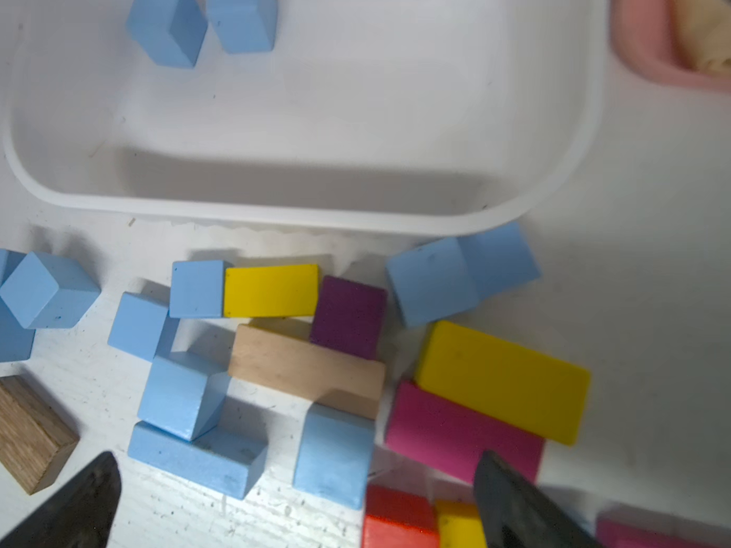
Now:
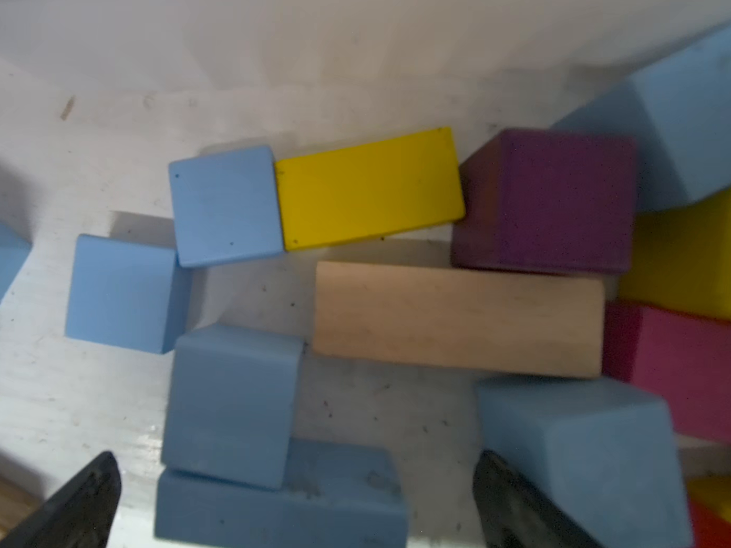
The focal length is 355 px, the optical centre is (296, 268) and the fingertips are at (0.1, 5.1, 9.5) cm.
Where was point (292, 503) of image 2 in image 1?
[194, 450]
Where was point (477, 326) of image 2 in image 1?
[313, 375]
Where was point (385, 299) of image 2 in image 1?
[267, 351]
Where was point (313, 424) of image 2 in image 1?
[230, 420]
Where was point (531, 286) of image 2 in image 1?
[345, 359]
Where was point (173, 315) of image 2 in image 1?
[161, 343]
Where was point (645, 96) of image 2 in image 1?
[390, 270]
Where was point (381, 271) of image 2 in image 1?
[269, 336]
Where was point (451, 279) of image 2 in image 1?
[304, 347]
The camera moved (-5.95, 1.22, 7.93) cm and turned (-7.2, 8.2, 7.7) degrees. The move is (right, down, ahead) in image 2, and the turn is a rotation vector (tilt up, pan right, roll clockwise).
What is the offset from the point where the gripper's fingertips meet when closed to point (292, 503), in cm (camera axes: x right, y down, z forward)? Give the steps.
Match in image 1: (194, 450)
Lens distortion: small
Without the rotation = (194, 450) rotated by (7.2, -8.2, -7.7) degrees = (167, 419)
Disparity in x = 167 - 292 = -125 px
Pixels from centre = 167 - 296 = -129 px
Depth = (focal length * move right - pixels from centre * move ahead) / disparity = (355 * (-5.95) - (-129) * 7.93) / (-125) = (-2112.25 - (-1022.97)) / (-125) = -1089.28 / (-125) = 8.7 cm
Right of the camera: about -0.1 cm
Down from the camera: about 5.4 cm
From the fingertips = (right, down, depth) - fingertips = (-0.1, 5.4, 8.7) - (0.1, 5.1, 9.5) = (-0.2, 0.3, -0.8) cm
Would closing now pinch that exact spot? yes
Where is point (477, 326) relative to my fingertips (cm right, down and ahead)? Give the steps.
Match in image 1: (313, 375)
Lens distortion: small
Without the rotation = (313, 375) rotated by (7.2, -8.2, -7.7) degrees = (273, 328)
Disparity in x = 273 - 477 = -204 px
Pixels from centre = 273 - 296 = -23 px
Depth = (focal length * move right - pixels from centre * move ahead) / disparity = (355 * (-5.95) - (-23) * 7.93) / (-204) = (-2112.25 - (-182.39)) / (-204) = -1929.86 / (-204) = 9.5 cm
Right of the camera = (x - centre x) * depth / focal length = (477 - 296) * 9.5 / 355 = 4.8 cm
Down from the camera = (y - centre y) * depth / focal length = (326 - 268) * 9.5 / 355 = 1.6 cm
From the fingertips = (right, down, depth) - fingertips = (4.8, 1.6, 9.5) - (0.1, 5.1, 9.5) = (4.7, -3.5, 0.0) cm
Would closing now pinch that exact spot? no
